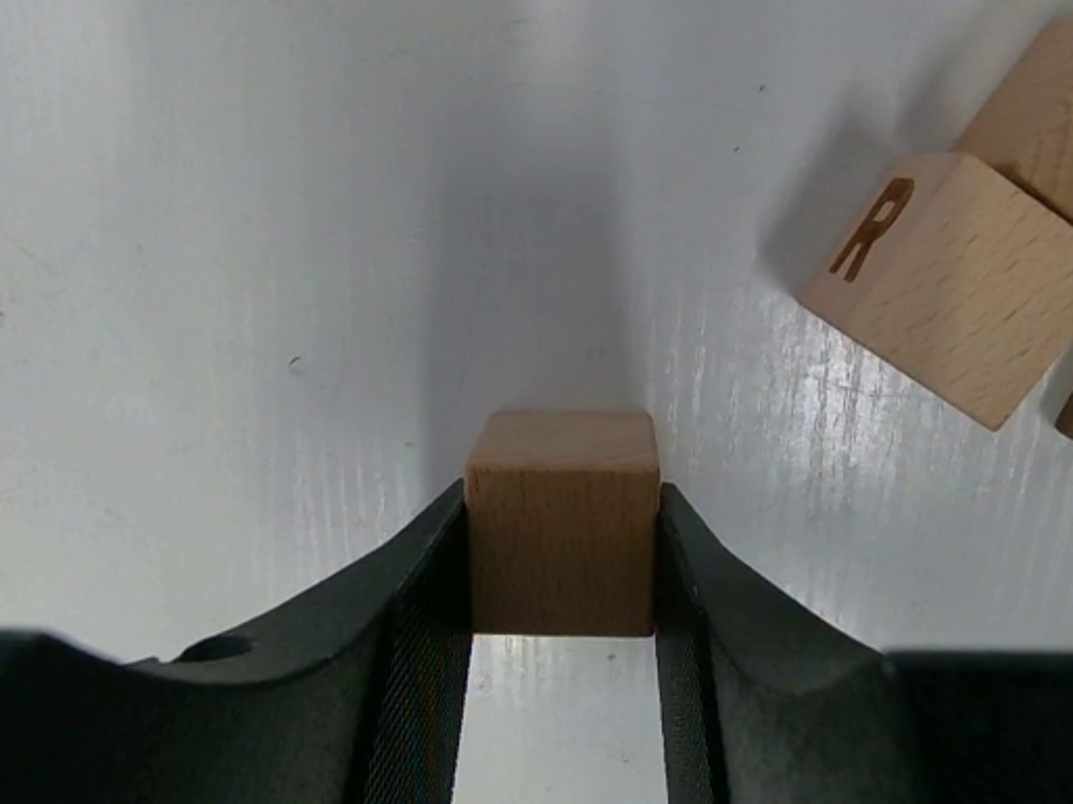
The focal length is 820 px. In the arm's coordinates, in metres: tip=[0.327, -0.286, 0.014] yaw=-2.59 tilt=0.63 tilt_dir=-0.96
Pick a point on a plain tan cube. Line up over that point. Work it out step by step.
Plain tan cube: at (558, 544)
Going straight down, the gripper lands at: (565, 499)
Error right in the picture ≈ 0.001 m
Error up in the picture ≈ -0.001 m
Picture right, in the arm's axes = (cos(yaw), sin(yaw)) = (cos(-2.59), sin(-2.59)) = (-0.852, -0.524)
Picture up, in the arm's axes = (-sin(yaw), cos(yaw)) = (0.524, -0.852)
Move = error right × picture right + error up × picture up = 0.001 × (-0.852, -0.524) + (-0.001) × (0.524, -0.852) = (-0.001, 0.000) m
Target = tip + move = (0.327, -0.286) + (-0.001, 0.000) = (0.326, -0.286) m
Length of the move = √((-0.001)² + 0.000²) = 0.001 m
Lined up already (within 0.02 m)? 0.001 < 0.02, so yes
